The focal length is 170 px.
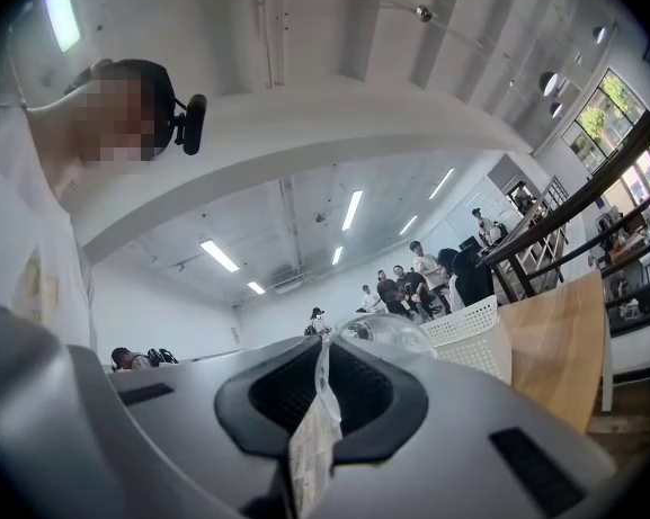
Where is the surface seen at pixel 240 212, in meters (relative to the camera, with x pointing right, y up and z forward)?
(-1.508, 0.837, 2.799)

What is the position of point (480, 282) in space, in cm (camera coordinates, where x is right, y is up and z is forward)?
(128.2, -19.7, 112.1)

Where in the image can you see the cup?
(386, 333)

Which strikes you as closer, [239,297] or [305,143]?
[305,143]

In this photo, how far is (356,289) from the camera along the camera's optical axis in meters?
6.000

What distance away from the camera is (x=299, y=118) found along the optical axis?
1.017 metres

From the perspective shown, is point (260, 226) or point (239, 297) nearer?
point (260, 226)

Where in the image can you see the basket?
[469, 333]

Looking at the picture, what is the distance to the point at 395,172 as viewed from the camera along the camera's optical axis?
3955mm

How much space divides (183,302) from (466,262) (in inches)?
203.91

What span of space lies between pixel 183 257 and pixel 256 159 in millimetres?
3317

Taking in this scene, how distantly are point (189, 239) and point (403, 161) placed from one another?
16.458ft

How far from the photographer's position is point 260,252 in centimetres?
421.4

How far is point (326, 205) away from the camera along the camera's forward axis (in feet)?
13.218

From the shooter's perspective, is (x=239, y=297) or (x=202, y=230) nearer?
(x=202, y=230)

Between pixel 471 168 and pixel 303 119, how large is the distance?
530.4 centimetres

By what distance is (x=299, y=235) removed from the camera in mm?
4494

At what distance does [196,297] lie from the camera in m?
3.935

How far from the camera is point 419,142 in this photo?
1.298 m
